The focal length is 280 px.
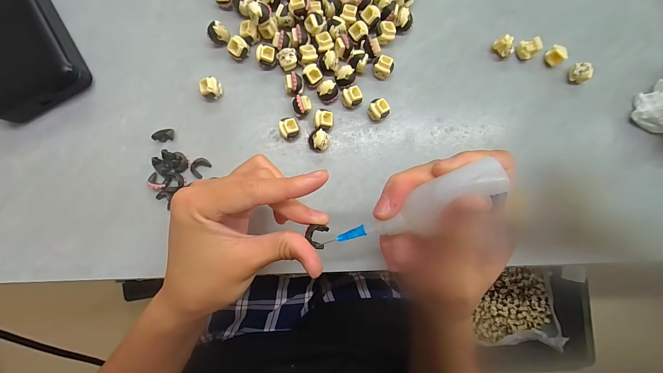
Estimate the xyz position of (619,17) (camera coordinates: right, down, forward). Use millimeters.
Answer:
(248, -146, 245)

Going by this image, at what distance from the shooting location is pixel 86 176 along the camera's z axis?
0.23m

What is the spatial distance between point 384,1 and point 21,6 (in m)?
0.28

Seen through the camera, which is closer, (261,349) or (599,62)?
(599,62)

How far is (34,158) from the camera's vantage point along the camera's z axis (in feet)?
0.76

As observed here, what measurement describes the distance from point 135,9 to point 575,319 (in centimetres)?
109.2

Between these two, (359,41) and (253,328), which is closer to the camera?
(359,41)

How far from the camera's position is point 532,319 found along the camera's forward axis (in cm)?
83.7

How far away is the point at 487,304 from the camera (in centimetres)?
82.6

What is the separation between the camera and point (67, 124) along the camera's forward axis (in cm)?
23.4

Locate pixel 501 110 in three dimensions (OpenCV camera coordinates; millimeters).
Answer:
(144, -65, 242)

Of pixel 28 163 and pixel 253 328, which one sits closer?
pixel 28 163

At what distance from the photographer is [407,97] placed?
0.786ft

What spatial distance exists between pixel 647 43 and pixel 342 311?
40.8 cm

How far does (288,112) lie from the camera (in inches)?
9.34

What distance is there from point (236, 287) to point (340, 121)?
0.15m

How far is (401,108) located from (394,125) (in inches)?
0.63

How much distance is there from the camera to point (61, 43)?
218 millimetres

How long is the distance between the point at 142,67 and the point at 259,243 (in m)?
0.19

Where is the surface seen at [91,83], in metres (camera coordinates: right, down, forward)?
(-0.198, -0.084, 0.234)

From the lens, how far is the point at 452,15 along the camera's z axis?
24.6 cm
